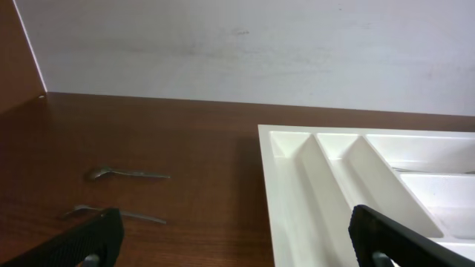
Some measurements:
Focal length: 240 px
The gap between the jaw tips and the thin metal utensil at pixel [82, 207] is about 30 cm.
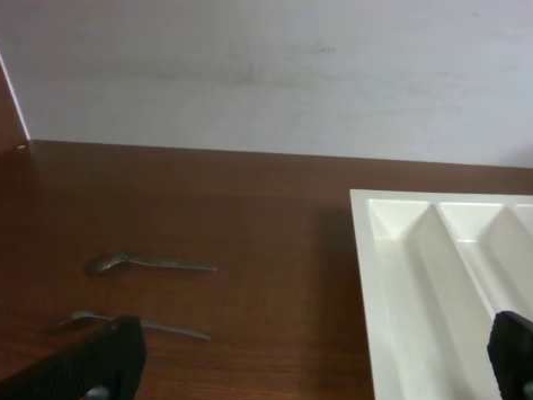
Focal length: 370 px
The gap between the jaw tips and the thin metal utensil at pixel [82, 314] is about 30 cm.
